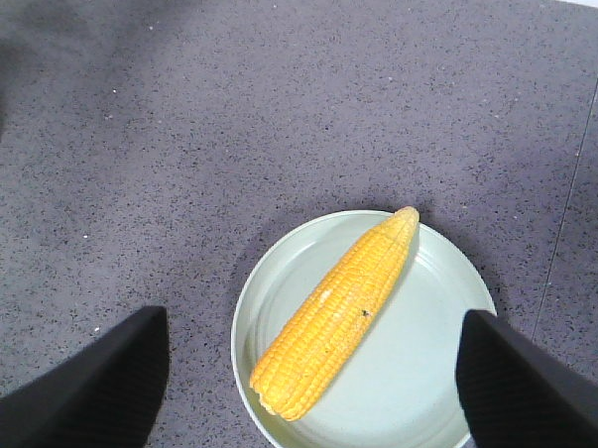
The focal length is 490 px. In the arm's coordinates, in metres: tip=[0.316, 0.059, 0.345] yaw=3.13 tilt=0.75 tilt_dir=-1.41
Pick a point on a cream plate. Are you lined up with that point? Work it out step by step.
Cream plate: at (389, 417)
Where the gripper would land if lowered vertically: (364, 389)
Offset right in the picture ≈ 0.017 m
Offset up in the picture ≈ -0.019 m
Picture right, in the arm's axes = (cos(yaw), sin(yaw)) = (cos(3.13), sin(3.13)) = (-1.000, 0.012)
Picture up, in the arm's axes = (-sin(yaw), cos(yaw)) = (-0.012, -1.000)
Move = offset right × picture right + offset up × picture up = 0.017 × (-1.000, 0.012) + (-0.019) × (-0.012, -1.000) = (-0.017, 0.019) m
New position = tip + move = (0.316, 0.059) + (-0.017, 0.019) = (0.299, 0.078) m
Length of the move = √((-0.017)² + 0.019²) = 0.025 m
Lined up (within 0.02 m)? 0.025 ≥ 0.02, so no
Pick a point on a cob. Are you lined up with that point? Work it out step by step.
Cob: at (313, 345)
Where the gripper would land if lowered vertically: (364, 389)
Offset right in the picture ≈ -0.031 m
Offset up in the picture ≈ 0.027 m
Picture right, in the arm's axes = (cos(yaw), sin(yaw)) = (cos(3.13), sin(3.13)) = (-1.000, 0.012)
Picture up, in the arm's axes = (-sin(yaw), cos(yaw)) = (-0.012, -1.000)
Move = offset right × picture right + offset up × picture up = -0.031 × (-1.000, 0.012) + 0.027 × (-0.012, -1.000) = (0.031, -0.027) m
New position = tip + move = (0.316, 0.059) + (0.031, -0.027) = (0.347, 0.032) m
Length of the move = √(0.031² + (-0.027)²) = 0.041 m
Lined up (within 0.02 m)? 0.041 ≥ 0.02, so no
